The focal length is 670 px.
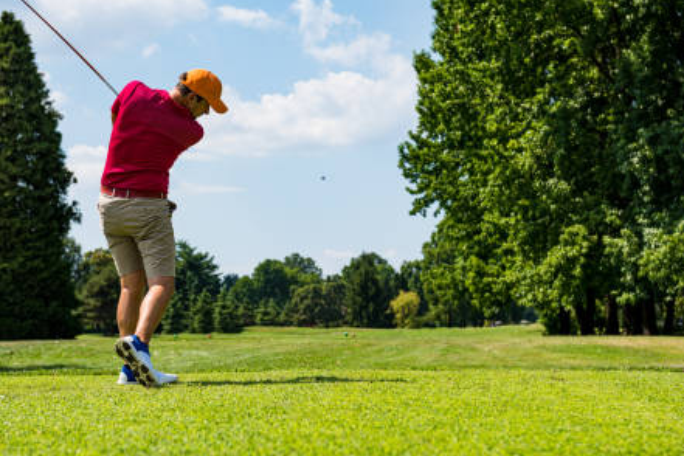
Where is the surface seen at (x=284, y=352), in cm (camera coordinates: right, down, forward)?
(-131, 284, 1529)

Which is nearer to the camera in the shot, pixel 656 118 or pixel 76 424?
pixel 76 424

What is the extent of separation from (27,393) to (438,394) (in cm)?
340

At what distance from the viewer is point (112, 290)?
77.1m

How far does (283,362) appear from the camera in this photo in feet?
42.3

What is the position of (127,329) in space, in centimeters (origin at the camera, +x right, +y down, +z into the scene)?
(-207, 98, 641)

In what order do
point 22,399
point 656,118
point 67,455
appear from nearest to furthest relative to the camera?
point 67,455 → point 22,399 → point 656,118

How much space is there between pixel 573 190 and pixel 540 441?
18.2 meters

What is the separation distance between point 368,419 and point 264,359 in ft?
33.3

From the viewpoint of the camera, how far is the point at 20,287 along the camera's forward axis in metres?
35.2

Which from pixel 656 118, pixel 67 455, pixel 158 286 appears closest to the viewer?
pixel 67 455

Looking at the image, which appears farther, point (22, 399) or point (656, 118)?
point (656, 118)

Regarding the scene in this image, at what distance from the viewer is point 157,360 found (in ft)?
46.3

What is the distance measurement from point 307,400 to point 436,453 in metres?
1.64

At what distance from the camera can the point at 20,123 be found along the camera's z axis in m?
36.1

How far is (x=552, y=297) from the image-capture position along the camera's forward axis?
68.9 feet

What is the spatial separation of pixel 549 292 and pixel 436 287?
9253 mm

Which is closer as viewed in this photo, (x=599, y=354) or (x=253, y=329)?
(x=599, y=354)

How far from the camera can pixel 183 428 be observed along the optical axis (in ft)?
11.5

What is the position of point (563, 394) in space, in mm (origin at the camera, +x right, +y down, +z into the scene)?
(1668, 1255, 5163)

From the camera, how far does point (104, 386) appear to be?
586 cm

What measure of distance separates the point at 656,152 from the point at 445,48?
428 inches

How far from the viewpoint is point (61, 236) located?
3709 cm
